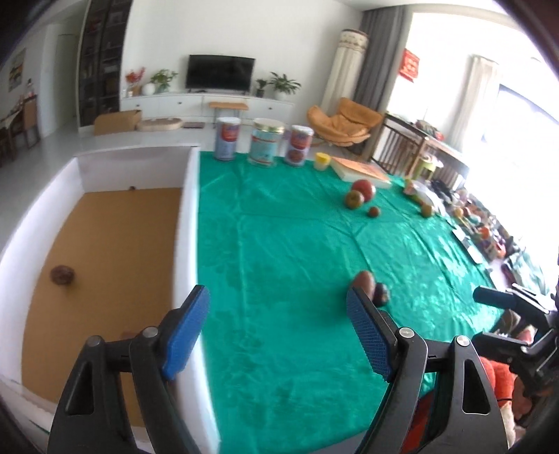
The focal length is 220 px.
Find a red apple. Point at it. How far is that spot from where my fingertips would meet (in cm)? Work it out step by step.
Where the fingertips would meet: at (276, 287), depth ≈ 13.1 cm
Red apple: at (363, 186), depth ≈ 50.7 cm
Ahead = object depth - fingertip depth = 50.7 - 13.1 = 37.6 cm
Right of the fingertips ≈ 22.1 cm
Down from the fingertips ≈ -14.7 cm
Straight-line distance = sqrt(ahead^2 + right^2 + down^2) = sqrt(37.6^2 + 22.1^2 + (-14.7)^2) = 46.0 cm
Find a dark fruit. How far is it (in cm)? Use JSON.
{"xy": [381, 297], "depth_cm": 28.9}
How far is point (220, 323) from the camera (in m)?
0.241
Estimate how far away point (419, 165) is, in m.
1.761
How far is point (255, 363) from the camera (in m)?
0.212
